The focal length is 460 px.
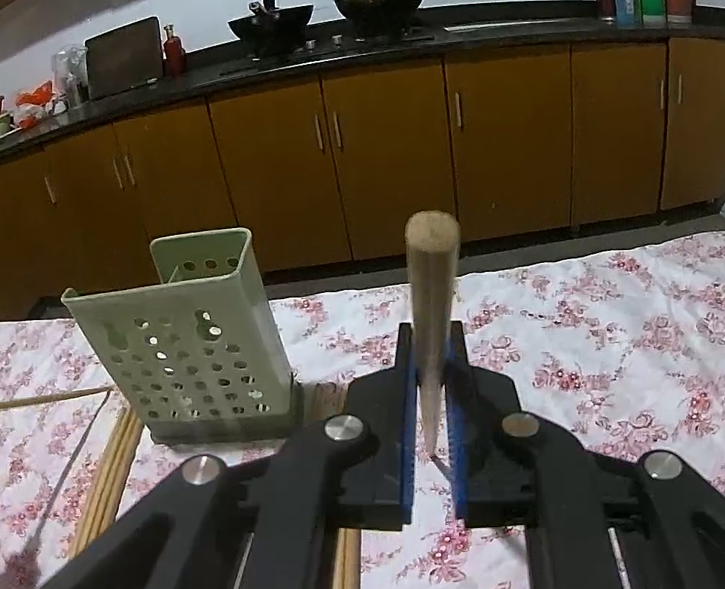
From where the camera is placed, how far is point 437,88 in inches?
51.46

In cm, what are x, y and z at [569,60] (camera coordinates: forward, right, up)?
(122.5, 64.9, 73.5)

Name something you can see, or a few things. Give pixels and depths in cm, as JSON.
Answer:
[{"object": "pale green perforated utensil holder", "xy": [202, 335], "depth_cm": 28.0}]

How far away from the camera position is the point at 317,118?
1374 mm

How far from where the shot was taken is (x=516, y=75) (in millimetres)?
1267

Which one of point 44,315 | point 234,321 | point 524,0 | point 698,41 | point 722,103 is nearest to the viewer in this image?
point 234,321

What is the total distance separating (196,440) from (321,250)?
1.332 m

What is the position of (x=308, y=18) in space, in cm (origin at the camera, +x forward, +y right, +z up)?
(143.7, -22.4, 96.9)

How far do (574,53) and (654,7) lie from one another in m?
0.652

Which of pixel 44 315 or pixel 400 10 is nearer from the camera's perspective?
pixel 400 10

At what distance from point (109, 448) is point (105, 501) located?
56 mm

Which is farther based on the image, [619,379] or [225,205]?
[225,205]

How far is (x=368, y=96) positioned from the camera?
52.27 inches

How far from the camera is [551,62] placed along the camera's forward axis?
123.2 centimetres

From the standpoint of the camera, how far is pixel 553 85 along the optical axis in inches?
50.24

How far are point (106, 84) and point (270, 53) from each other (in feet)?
3.079

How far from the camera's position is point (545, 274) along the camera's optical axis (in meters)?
0.446

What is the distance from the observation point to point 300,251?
164.6 cm
